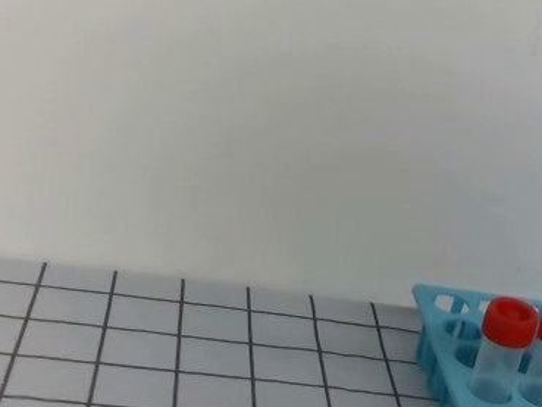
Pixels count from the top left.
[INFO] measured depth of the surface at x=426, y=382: 24.7 inches
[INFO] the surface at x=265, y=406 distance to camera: 22.4 inches
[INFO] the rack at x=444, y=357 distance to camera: 21.9 inches
